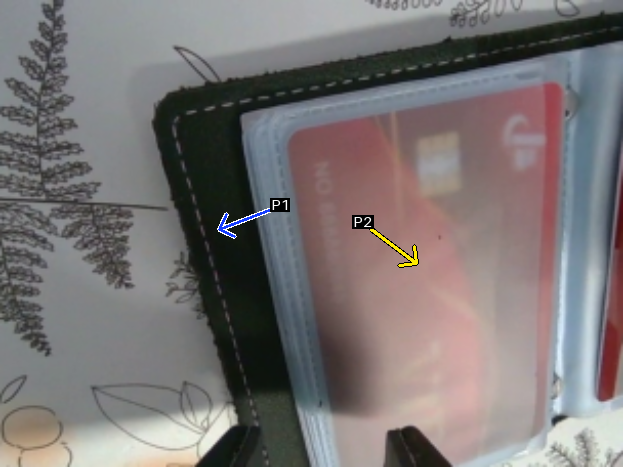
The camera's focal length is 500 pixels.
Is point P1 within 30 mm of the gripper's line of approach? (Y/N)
N
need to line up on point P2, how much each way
Right: 17 mm; up: 33 mm
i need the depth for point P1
About 87 mm
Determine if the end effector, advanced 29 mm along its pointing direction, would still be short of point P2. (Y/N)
N
